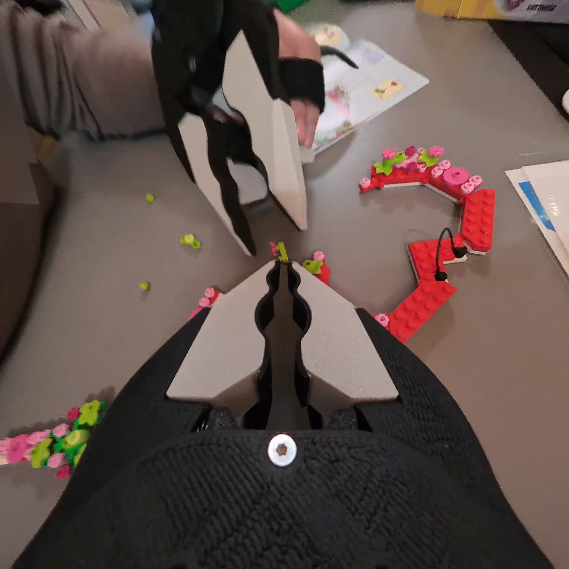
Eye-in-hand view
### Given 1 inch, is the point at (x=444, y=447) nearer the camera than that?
No.

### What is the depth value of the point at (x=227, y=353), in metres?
0.077 metres.

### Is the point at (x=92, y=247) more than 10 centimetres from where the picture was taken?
Yes.

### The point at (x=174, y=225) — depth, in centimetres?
23.2 centimetres.

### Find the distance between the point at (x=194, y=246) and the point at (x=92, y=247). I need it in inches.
4.8 inches.

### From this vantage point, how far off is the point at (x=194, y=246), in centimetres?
20.9 centimetres.

